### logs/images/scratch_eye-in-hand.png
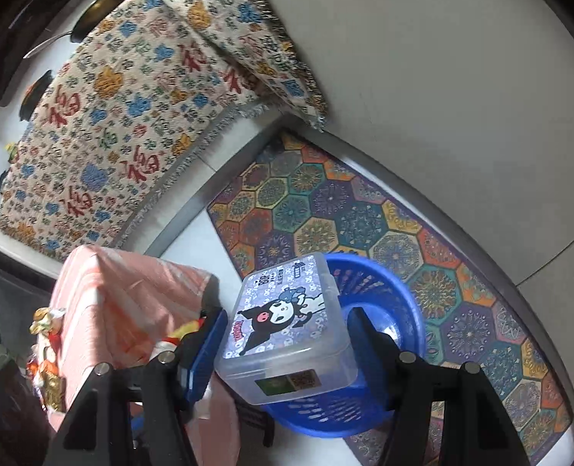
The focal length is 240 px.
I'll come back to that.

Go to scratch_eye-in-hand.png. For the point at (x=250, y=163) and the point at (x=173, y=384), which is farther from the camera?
the point at (x=250, y=163)
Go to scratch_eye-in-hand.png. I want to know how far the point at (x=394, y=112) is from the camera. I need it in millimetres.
about 331 mm
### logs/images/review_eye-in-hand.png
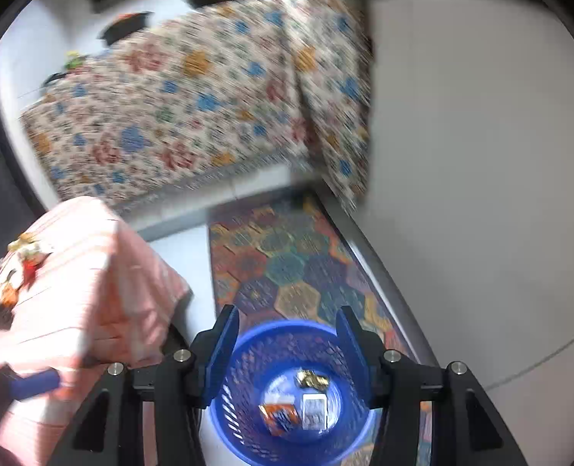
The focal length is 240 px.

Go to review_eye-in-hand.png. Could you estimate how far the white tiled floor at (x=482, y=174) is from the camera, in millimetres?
about 234 mm
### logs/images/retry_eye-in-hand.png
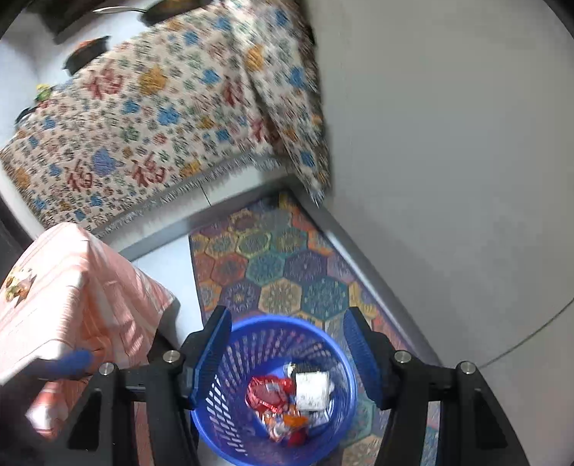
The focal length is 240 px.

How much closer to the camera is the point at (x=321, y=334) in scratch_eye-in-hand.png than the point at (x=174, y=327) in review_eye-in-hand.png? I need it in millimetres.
509 mm
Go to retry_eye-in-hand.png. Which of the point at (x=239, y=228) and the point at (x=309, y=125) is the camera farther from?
the point at (x=239, y=228)
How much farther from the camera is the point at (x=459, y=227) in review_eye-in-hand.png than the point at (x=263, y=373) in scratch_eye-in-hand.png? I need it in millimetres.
219 mm
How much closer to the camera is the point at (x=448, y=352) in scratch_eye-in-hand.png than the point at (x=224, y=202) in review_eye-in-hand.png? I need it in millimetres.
572 mm
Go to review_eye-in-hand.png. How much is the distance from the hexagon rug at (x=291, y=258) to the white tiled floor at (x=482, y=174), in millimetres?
about 621 mm
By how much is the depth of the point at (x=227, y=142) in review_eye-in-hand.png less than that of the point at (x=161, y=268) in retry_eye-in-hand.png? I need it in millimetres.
119 mm
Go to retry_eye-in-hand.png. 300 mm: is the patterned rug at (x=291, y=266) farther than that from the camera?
yes
